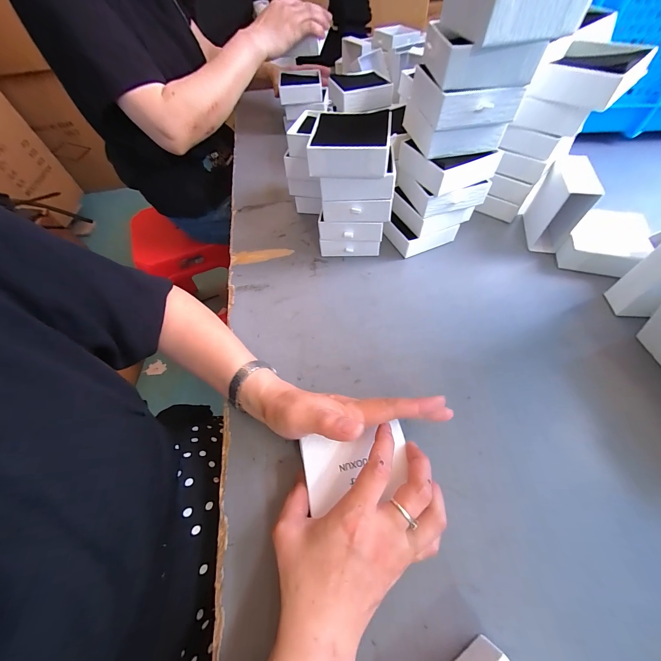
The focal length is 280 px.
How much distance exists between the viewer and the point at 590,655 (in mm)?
197

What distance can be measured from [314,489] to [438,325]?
240 millimetres

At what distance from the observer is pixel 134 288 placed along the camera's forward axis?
26.1cm

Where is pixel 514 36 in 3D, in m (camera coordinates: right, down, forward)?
(0.157, -0.251, 0.238)

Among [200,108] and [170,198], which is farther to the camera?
[170,198]

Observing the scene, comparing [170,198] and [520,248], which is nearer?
[520,248]

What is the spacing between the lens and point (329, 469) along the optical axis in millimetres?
240

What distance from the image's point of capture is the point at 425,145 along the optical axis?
0.33 metres

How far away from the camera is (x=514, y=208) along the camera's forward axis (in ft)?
1.44

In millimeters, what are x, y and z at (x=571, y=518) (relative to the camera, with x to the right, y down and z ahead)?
(213, 166, 247)

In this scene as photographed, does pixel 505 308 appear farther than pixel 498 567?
Yes

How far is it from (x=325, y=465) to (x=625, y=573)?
0.25m

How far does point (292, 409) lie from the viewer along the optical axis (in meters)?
0.21

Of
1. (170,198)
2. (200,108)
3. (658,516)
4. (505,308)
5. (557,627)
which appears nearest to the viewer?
(557,627)

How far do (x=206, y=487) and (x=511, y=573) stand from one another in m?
0.29

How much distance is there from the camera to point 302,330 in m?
0.36

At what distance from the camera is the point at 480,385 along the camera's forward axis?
31.2 centimetres

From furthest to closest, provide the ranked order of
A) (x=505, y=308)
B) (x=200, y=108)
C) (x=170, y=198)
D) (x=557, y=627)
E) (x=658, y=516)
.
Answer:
(x=170, y=198), (x=200, y=108), (x=505, y=308), (x=658, y=516), (x=557, y=627)

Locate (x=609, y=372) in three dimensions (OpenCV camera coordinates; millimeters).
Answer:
(305, 46, 304)

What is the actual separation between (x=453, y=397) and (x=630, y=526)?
0.17 meters

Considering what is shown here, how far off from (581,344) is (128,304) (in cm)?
47.9

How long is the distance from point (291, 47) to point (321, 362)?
587 mm

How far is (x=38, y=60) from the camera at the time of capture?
1.39 metres
